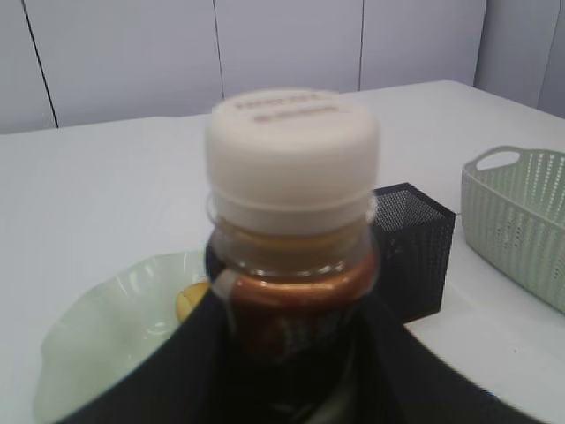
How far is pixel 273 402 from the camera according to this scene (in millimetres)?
93

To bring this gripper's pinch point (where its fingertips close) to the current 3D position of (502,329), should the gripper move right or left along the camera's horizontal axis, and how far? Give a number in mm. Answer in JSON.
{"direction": "right", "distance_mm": 197}

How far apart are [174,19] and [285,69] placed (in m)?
0.29

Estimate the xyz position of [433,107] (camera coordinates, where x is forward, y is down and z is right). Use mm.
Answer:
(1007, -209, 345)

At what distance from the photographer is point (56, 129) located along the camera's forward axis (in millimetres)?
955

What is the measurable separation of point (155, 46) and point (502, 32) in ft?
2.88

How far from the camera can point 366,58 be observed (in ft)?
3.80

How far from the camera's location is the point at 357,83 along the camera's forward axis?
1.18m

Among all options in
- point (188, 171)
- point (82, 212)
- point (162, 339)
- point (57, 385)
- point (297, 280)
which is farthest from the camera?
point (188, 171)

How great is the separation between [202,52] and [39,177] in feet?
1.58

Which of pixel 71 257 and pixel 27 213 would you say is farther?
pixel 27 213

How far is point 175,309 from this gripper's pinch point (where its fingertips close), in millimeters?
317

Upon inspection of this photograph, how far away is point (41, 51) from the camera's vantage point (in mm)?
931

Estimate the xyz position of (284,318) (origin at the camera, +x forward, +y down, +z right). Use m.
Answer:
(0.081, 0.023, 0.000)

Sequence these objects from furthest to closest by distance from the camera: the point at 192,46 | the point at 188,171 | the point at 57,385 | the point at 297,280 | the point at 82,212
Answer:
1. the point at 192,46
2. the point at 188,171
3. the point at 82,212
4. the point at 57,385
5. the point at 297,280

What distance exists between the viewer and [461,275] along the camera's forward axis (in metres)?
0.47

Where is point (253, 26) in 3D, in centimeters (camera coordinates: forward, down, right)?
(104.1, -40.7, -7.1)

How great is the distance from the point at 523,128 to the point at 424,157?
0.843 feet

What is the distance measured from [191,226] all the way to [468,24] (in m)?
1.01

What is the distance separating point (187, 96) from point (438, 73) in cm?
69.9

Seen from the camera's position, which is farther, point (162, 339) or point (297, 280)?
point (162, 339)

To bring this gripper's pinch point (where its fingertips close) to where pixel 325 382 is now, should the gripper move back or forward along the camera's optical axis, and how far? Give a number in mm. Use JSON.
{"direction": "back", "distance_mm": 25}

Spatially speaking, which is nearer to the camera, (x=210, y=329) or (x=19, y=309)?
(x=210, y=329)

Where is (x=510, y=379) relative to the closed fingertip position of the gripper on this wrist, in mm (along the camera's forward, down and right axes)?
(229, 113, 179)

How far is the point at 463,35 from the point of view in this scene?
3.933 ft

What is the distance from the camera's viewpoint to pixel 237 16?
1.02 meters

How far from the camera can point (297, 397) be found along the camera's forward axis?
3.65 inches
